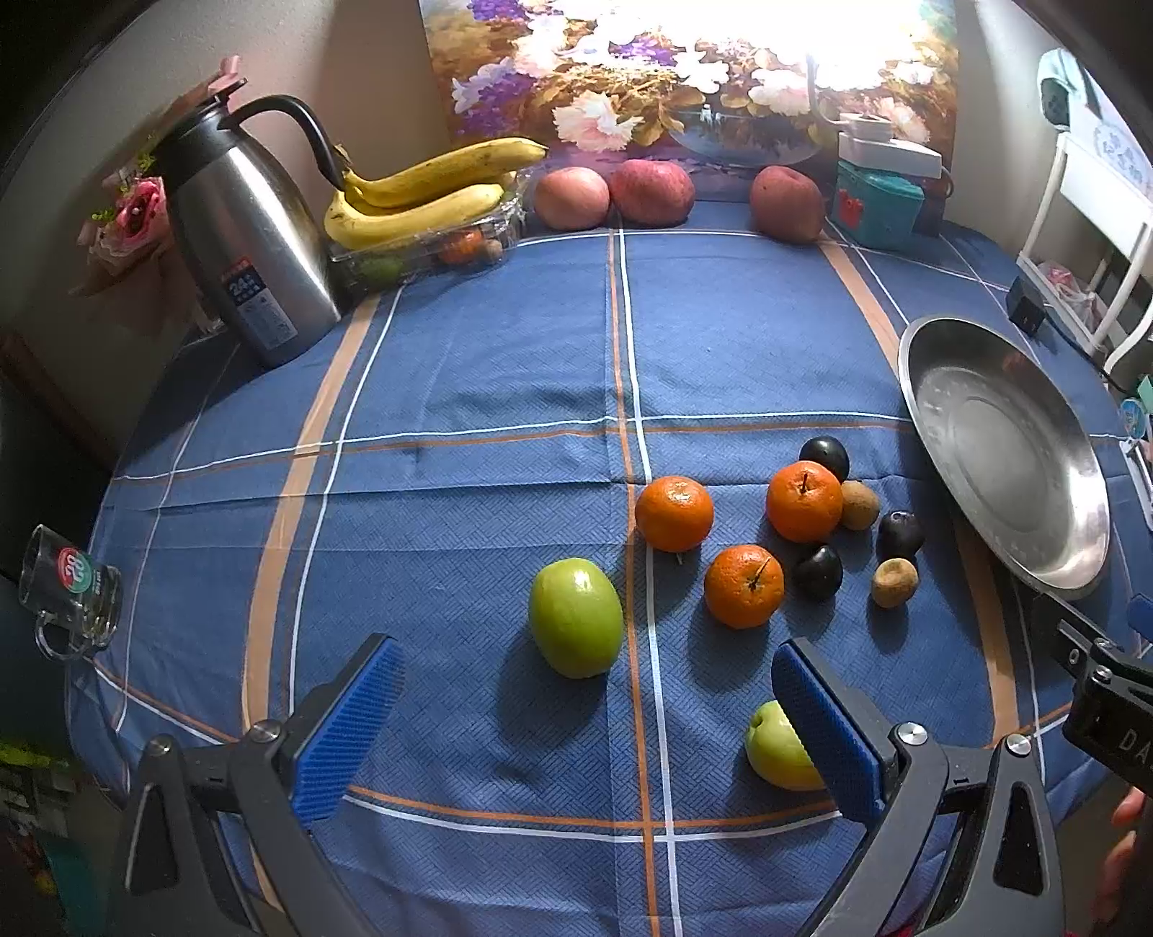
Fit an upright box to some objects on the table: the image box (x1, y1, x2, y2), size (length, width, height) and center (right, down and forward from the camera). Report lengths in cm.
- black round fruit: [794, 545, 843, 602]; [2.2, 2.2, 1.8]; [11.4, 5.0, 18.2] cm
- black round fruit: [876, 511, 925, 561]; [2.4, 2.3, 1.7]; [16.9, 3.2, 18.6] cm

